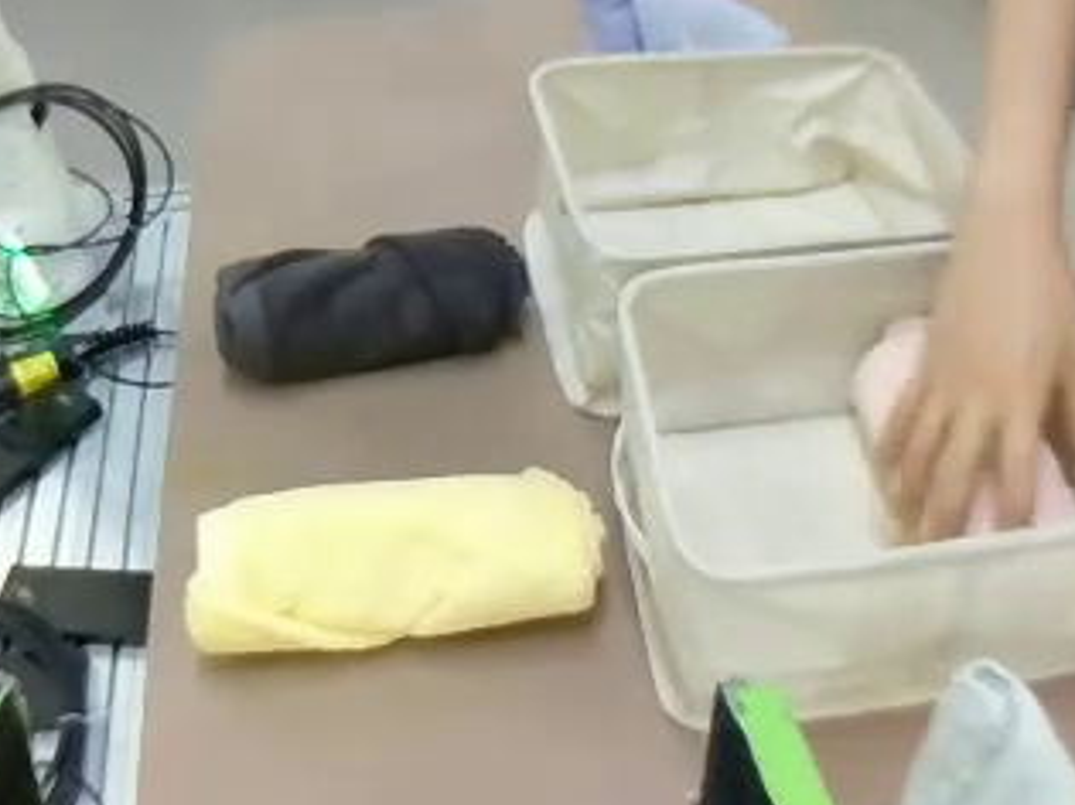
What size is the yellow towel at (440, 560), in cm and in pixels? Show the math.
Physical span ≈ 22.0 cm
Edge pixels: (193, 579), (598, 548)
Span in the image = √((598 - 193)² + (579 - 548)²) = 406 px
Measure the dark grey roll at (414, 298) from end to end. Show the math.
Physical span ≈ 20.9 cm
Edge pixels: (215, 328), (525, 282)
Span in the image = √((525 - 215)² + (328 - 282)²) = 313 px
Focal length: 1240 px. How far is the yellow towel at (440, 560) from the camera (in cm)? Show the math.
Depth = focal length × physical span / span in the image = 1240 × 22.0 / 406 = 67.2 cm
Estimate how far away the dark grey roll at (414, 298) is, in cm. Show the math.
Depth = focal length × physical span / span in the image = 1240 × 20.9 / 313 = 82.8 cm
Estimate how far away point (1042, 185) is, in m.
0.57
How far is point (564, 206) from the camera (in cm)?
77.3
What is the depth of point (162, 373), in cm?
109.0
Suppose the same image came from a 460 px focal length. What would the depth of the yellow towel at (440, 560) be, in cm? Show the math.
Depth = focal length × physical span / span in the image = 460 × 22.0 / 406 = 24.9 cm
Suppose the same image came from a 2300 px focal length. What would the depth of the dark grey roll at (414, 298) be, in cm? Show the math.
Depth = focal length × physical span / span in the image = 2300 × 20.9 / 313 = 153.6 cm
